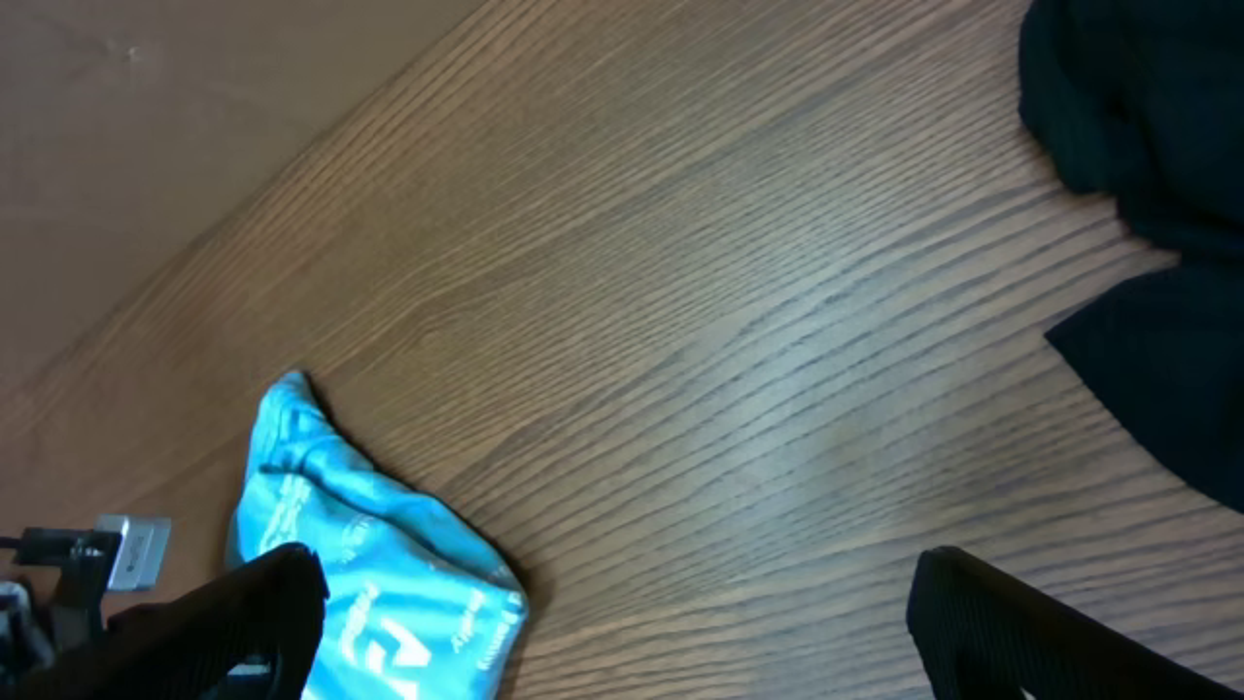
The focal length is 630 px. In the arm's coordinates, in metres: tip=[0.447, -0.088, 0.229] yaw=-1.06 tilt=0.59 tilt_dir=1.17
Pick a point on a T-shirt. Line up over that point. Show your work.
T-shirt: pixel (370, 564)
Spot straight below the gripper: (800, 432)
Offset right in the picture ~ -0.247 m
Offset up in the picture ~ -0.087 m
Picture right, in the arm's axes = (cos(yaw), sin(yaw)) = (cos(-1.06), sin(-1.06)) = (0.489, -0.872)
Picture up, in the arm's axes = (-sin(yaw), cos(yaw)) = (0.872, 0.489)
Move = offset right * picture right + offset up * picture up = -0.247 * (0.489, -0.872) + (-0.087) * (0.872, 0.489) = (-0.197, 0.173) m
New position = tip + move = (0.447, -0.088) + (-0.197, 0.173) = (0.250, 0.085) m
Length of the move = sqrt((-0.197)**2 + 0.173**2) = 0.262 m
Already lined up (within 0.02 m)? 0.262 >= 0.02, so no
